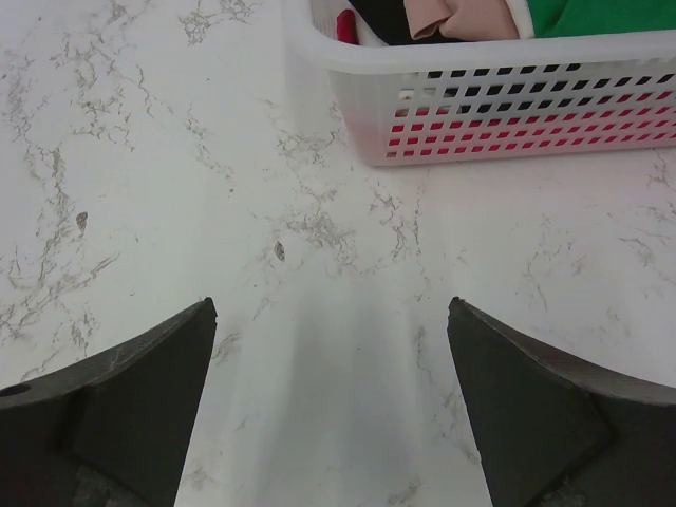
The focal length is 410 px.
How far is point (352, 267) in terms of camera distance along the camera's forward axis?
0.233m

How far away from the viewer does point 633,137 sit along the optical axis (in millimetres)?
246

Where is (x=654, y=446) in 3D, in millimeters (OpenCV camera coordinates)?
(42, 25, 54)

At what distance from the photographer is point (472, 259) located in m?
0.233

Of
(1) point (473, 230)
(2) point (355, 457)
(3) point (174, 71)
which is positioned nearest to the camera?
(2) point (355, 457)

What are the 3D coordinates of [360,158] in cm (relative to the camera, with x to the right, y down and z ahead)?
(1.6, -6.3, 27.3)

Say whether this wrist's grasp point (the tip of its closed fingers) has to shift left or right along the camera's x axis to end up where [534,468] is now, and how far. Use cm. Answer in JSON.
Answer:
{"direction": "right", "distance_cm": 4.4}

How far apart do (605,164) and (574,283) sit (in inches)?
3.81

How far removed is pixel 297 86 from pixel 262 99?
0.029 m

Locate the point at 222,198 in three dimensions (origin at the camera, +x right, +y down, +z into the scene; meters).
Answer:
(-0.072, -0.036, 0.260)

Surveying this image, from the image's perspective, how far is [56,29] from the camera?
36.4 cm

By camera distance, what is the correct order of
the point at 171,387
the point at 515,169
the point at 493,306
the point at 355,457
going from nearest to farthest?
the point at 171,387, the point at 355,457, the point at 493,306, the point at 515,169

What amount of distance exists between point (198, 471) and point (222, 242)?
4.75 inches

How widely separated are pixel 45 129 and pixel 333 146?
0.212m

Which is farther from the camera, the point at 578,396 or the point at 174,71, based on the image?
the point at 174,71

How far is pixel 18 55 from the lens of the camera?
345mm

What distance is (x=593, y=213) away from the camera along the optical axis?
24.6cm

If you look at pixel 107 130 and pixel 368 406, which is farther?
pixel 107 130

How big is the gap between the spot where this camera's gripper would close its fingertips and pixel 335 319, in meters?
0.069

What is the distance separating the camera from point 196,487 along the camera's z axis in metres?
0.179

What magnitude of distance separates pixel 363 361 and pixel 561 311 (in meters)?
0.108

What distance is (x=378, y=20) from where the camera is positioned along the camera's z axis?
238mm

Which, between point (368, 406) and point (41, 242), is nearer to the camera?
point (368, 406)

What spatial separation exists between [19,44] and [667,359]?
1.695 feet

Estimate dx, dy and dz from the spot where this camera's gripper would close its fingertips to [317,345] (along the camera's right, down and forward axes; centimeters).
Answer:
(-0.8, 2.6, 6.1)

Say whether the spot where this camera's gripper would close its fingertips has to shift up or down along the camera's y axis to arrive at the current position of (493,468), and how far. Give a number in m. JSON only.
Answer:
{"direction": "down", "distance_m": 0.036}

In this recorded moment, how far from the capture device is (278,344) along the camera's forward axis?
0.211 meters
